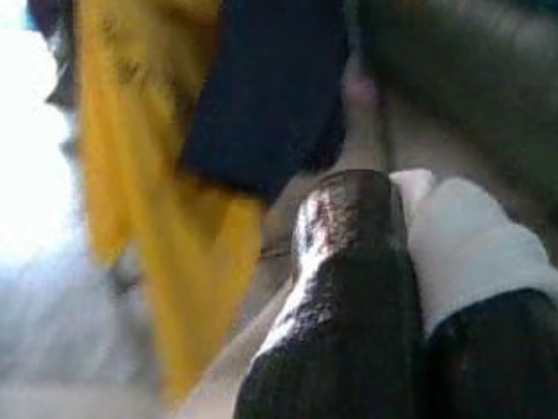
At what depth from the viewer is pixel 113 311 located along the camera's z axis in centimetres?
126.6

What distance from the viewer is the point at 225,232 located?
0.873 meters

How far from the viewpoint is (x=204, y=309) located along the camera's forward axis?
2.858 feet

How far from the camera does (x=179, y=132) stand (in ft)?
2.535

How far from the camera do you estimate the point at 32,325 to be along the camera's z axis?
124.8 centimetres

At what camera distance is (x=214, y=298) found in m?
0.881

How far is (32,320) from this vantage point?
126.0 cm

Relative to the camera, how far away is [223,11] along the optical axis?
0.699 m

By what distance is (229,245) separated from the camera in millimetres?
885
